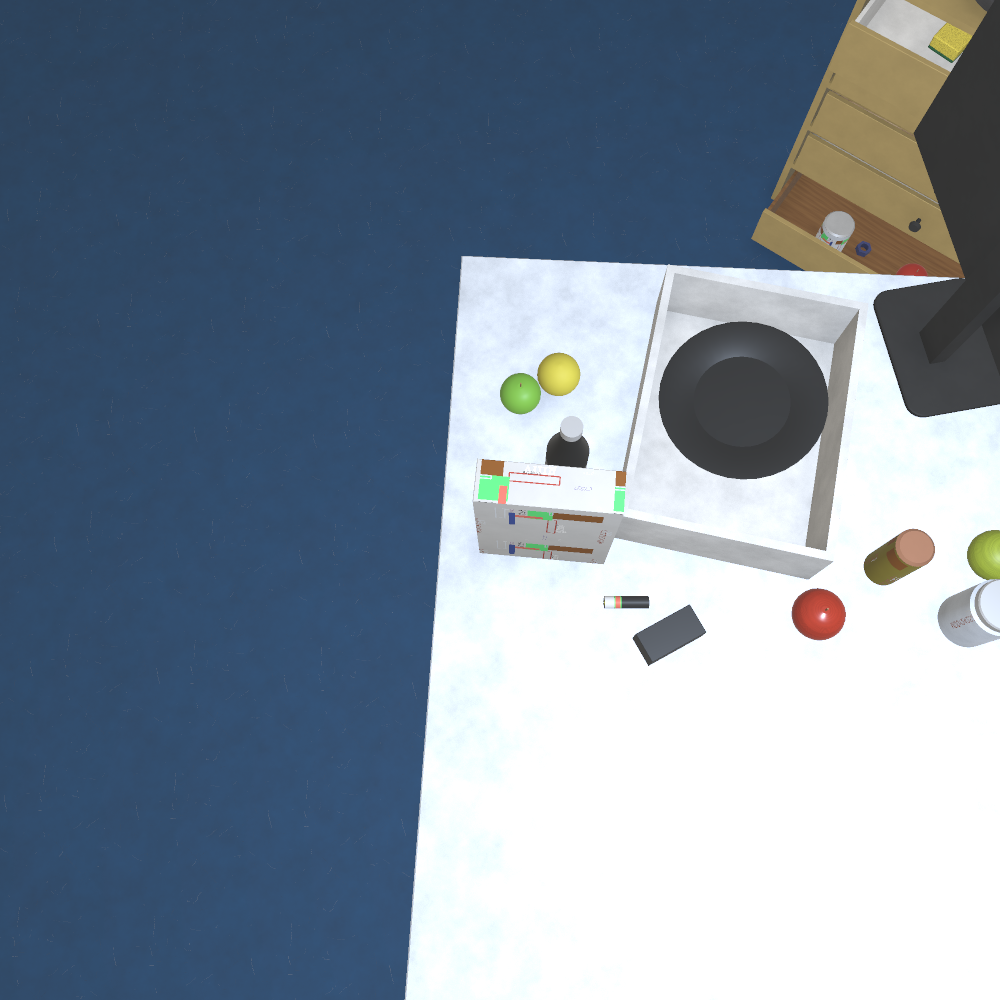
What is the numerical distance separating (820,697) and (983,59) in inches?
35.20

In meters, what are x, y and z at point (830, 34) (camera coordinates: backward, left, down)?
(-2.681, -0.909, -1.280)

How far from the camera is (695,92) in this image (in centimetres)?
263.2

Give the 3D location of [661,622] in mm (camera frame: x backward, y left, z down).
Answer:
(-1385, -229, 174)

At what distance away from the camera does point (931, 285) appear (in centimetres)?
156.8

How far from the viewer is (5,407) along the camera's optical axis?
2.39 meters

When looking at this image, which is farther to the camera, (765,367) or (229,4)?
(229,4)

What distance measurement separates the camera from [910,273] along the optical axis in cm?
237.2

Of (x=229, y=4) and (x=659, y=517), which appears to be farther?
(x=229, y=4)

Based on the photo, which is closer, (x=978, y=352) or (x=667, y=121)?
(x=978, y=352)

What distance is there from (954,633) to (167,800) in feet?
5.33

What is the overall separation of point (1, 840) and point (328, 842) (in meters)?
0.71

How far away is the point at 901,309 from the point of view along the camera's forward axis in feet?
5.11

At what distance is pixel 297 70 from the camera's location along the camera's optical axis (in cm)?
266.9

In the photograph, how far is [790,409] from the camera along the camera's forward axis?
141.8 centimetres

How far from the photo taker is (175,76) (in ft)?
8.75

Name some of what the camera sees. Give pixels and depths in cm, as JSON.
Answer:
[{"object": "can", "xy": [899, 557], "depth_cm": 132.0}, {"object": "box", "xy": [547, 510], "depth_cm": 120.6}]

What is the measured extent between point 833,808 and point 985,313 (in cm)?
72.5
